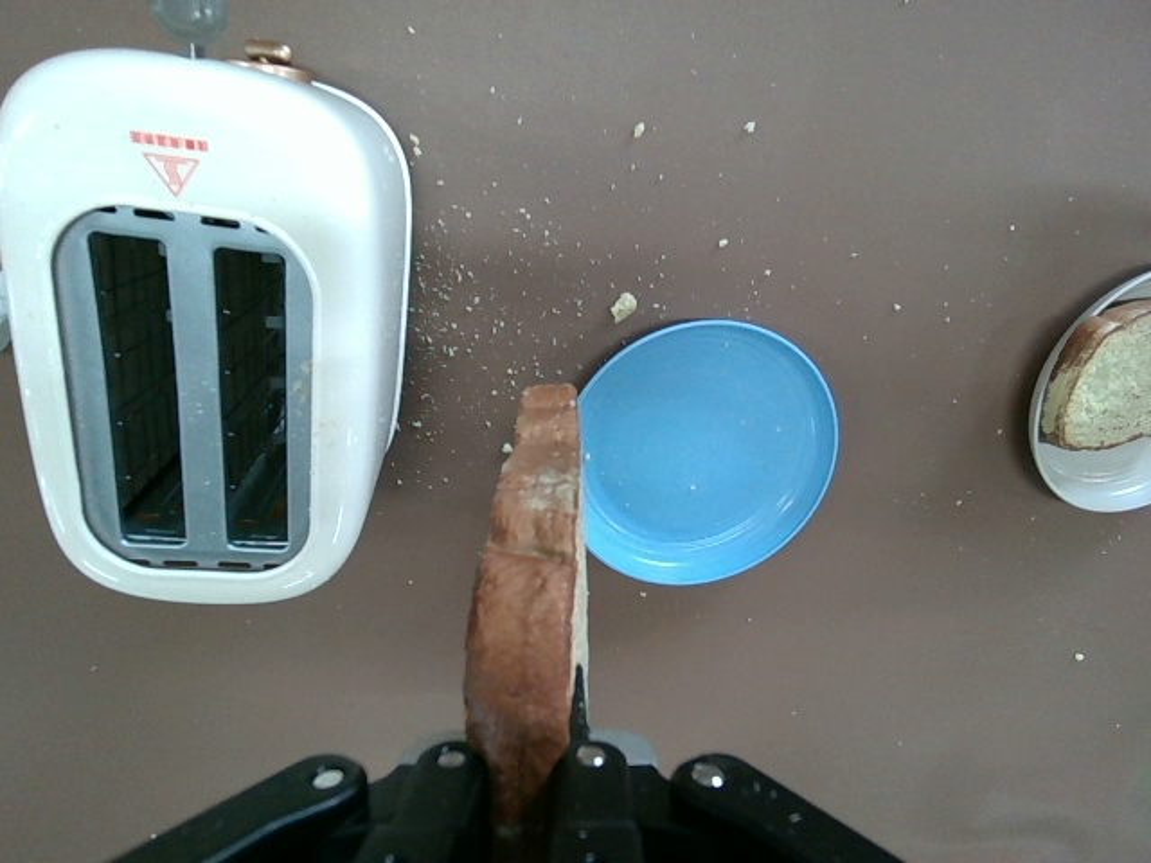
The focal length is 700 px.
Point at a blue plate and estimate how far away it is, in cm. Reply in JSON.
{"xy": [709, 430], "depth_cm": 48.8}
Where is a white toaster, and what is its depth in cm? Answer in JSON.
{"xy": [205, 214], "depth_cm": 24.6}
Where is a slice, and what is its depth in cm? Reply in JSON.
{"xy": [1097, 400], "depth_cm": 48.6}
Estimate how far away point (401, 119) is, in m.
0.39
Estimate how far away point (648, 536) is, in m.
0.51
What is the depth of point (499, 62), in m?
0.38
